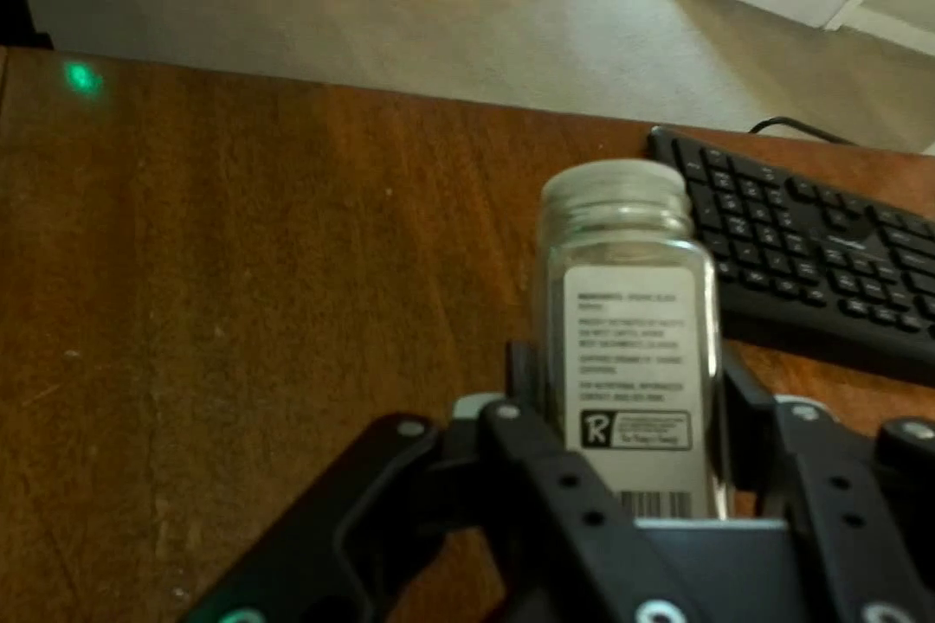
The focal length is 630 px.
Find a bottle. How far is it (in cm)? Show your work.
Pixel: (626, 284)
Edges: (538, 345), (718, 335)
Size in the image = √((718 − 538)² + (345 − 335)²) = 180 px
Actual size ≈ 4.2 cm
Depth = focal length × actual size / size in the image = 630 × 4.2 / 180 = 14.7 cm
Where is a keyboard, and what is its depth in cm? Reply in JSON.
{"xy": [868, 288], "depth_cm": 34.8}
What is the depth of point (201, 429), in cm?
21.0
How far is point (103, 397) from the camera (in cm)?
20.5
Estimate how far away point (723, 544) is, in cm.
9.2
